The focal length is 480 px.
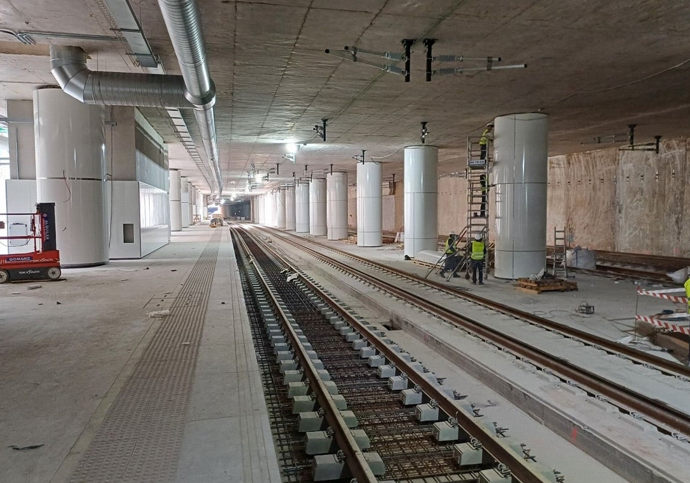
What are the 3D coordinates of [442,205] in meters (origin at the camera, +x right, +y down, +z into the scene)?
(8.09, -2.95, 39.73)

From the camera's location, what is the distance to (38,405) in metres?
4.64

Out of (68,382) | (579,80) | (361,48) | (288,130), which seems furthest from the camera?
(288,130)

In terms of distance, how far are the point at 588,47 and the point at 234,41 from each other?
253 inches

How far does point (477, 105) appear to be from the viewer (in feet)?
44.8

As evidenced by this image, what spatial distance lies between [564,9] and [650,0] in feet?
3.78

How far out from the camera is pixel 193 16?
618 cm

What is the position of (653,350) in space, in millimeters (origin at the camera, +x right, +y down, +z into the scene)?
(4537, 1604, 7026)

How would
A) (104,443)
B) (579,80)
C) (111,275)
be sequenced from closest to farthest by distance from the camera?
1. (104,443)
2. (579,80)
3. (111,275)

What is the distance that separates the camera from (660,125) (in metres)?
16.9

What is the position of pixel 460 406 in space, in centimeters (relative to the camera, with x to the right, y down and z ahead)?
(122, 173, 507)

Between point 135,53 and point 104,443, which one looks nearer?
point 104,443

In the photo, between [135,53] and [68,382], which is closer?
[68,382]

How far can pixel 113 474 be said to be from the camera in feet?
11.2

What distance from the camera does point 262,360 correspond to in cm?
713

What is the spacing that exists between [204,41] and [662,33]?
7652mm

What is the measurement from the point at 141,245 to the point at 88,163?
4.81 metres

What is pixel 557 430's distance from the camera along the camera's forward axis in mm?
4988

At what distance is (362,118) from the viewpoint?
635 inches

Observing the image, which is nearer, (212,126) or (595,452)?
(595,452)

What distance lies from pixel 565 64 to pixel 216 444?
9.68m

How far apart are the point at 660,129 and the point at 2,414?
2088cm

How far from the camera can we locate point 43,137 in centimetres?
1434
